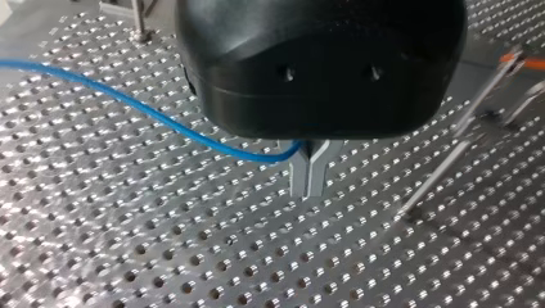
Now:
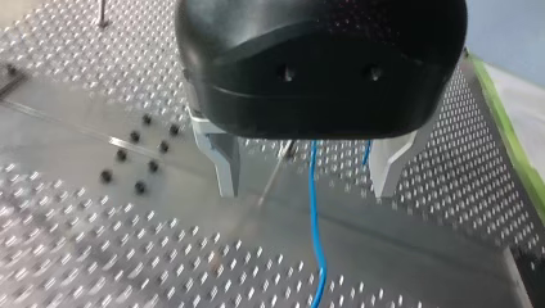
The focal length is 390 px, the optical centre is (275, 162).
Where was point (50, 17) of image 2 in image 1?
out of view
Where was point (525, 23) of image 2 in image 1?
out of view
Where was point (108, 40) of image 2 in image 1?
out of view
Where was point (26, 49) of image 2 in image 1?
out of view
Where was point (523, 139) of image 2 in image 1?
out of view
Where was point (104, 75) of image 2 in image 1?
out of view
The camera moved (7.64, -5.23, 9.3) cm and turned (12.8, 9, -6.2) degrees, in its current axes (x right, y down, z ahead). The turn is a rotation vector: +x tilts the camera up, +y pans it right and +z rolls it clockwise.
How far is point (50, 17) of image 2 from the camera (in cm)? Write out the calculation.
Same point in image 1: out of view, so can't triangulate
Depth ≈ 49.6 cm
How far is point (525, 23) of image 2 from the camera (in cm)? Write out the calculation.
Same point in image 1: out of view, so can't triangulate
Depth ≈ 97.3 cm
